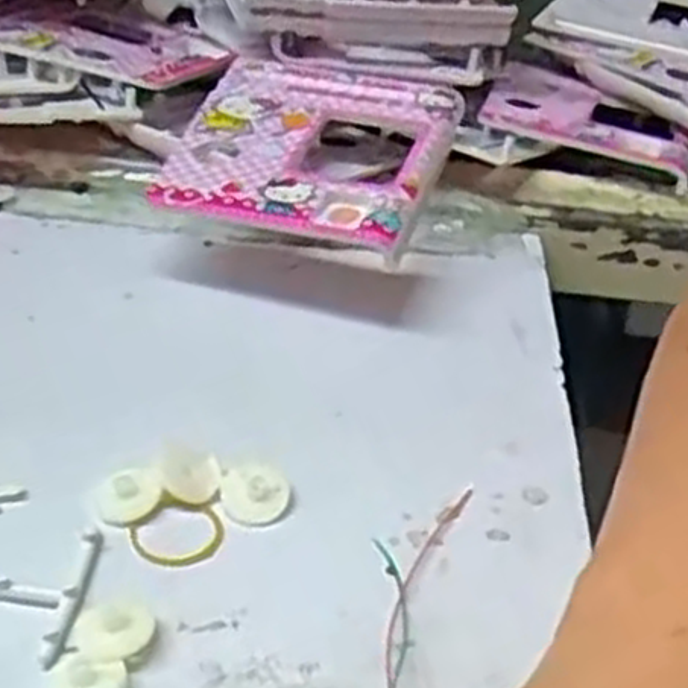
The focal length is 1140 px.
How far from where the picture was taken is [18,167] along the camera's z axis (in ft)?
1.832

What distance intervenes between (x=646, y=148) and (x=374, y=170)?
0.142 meters

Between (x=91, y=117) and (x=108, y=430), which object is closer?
(x=108, y=430)

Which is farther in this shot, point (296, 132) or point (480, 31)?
point (480, 31)

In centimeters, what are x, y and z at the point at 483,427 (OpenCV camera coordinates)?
(5.4, 3.2, 43.9)

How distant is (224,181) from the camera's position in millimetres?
483

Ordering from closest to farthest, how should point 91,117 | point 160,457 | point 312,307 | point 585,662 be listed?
1. point 585,662
2. point 160,457
3. point 312,307
4. point 91,117

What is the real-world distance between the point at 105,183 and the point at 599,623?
0.380 m

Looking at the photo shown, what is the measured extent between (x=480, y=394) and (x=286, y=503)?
0.101 meters

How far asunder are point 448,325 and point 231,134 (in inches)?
5.21

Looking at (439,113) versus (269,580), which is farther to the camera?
(439,113)

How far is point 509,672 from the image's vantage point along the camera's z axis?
345 millimetres

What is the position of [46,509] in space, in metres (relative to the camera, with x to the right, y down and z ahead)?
(-0.098, 0.054, 0.385)

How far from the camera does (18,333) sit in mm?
467

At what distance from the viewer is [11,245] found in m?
0.516

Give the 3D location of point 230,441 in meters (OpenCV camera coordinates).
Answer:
(-0.041, 0.034, 0.414)

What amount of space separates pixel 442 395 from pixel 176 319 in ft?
0.380

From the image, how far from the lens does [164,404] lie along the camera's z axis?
0.429 metres

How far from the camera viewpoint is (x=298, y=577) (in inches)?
14.71

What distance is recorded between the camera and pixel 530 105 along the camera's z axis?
2.009 ft

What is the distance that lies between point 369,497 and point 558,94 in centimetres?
32.3

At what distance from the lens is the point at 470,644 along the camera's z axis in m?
0.352

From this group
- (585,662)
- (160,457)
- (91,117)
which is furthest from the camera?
(91,117)
